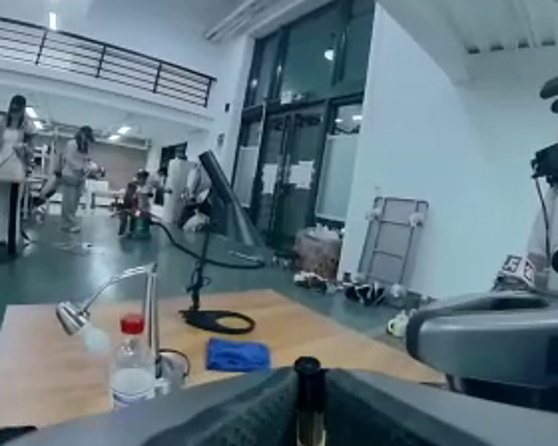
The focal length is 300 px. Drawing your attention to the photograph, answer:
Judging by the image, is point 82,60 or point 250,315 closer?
point 250,315

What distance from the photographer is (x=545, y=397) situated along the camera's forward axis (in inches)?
4.12

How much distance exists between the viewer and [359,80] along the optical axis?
12.984 ft

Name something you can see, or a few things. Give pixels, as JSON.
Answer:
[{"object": "pen", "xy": [309, 393]}]

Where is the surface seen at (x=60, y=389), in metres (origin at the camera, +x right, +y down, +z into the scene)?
(-0.421, 0.312, 0.467)

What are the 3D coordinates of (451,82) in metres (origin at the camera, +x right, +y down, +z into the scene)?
(1.797, -1.507, 2.704)

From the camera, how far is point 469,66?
2.545 m

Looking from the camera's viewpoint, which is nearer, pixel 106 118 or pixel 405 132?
pixel 405 132

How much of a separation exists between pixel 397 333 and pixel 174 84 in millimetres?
6106

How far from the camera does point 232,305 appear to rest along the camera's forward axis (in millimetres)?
1088

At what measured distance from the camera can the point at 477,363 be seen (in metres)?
0.111

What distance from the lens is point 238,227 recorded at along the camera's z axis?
87.4 cm

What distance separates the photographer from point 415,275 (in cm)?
284.2

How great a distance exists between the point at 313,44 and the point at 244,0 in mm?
1630

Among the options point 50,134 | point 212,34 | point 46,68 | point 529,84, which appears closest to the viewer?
point 529,84

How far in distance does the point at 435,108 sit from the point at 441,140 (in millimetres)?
378

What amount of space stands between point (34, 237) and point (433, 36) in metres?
4.657

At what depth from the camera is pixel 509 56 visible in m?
2.226
